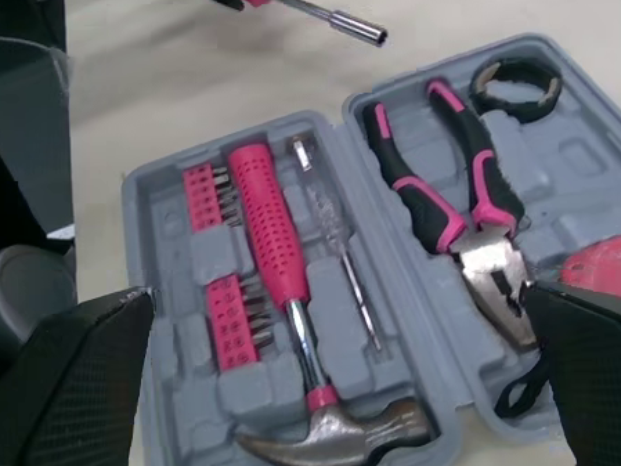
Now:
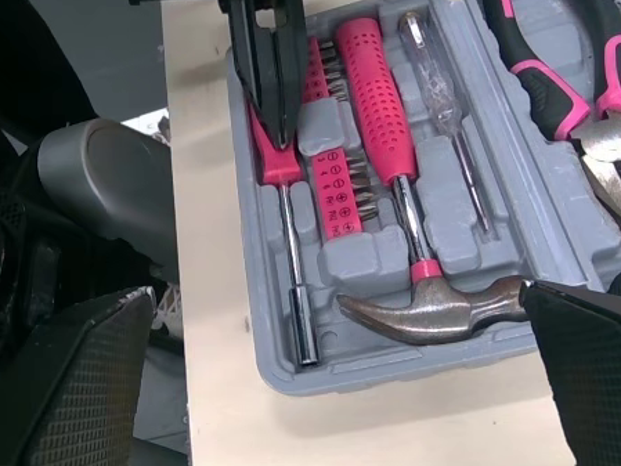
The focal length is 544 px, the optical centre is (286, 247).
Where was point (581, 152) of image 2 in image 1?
[461, 265]
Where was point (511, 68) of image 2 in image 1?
[391, 185]
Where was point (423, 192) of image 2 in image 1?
[316, 315]
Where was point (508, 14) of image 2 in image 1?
[385, 135]
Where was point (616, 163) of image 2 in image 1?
[493, 274]
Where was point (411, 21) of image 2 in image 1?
[297, 145]
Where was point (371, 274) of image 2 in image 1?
[266, 406]
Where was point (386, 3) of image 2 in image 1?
[273, 129]
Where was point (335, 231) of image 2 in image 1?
[230, 362]
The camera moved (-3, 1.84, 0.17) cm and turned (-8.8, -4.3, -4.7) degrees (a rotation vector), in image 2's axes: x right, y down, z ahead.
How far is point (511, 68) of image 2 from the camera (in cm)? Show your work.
Same point in image 1: (391, 185)
Lens distortion: small
With the camera's turn undone = (391, 185) rotated by (8.8, 4.3, 4.7) degrees = (446, 107)
Disparity in x = 446 - 511 = -65 px
Pixels from centre = 446 - 286 = 160 px
Depth = (focal length * move right - pixels from centre * move ahead) / disparity = (544 * (-3) - 160 * 0.17) / (-65) = (-1632 - 27.2) / (-65) = -1659.2 / (-65) = 25.5 cm
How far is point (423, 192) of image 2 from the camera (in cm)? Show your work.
Same point in image 1: (316, 315)
Lens distortion: small
With the camera's turn undone = (316, 315) rotated by (8.8, 4.3, 4.7) degrees = (355, 235)
Disparity in x = 355 - 423 = -68 px
Pixels from centre = 355 - 286 = 69 px
Depth = (focal length * move right - pixels from centre * move ahead) / disparity = (544 * (-3) - 69 * 0.17) / (-68) = (-1632 - 11.73) / (-68) = -1643.73 / (-68) = 24.2 cm
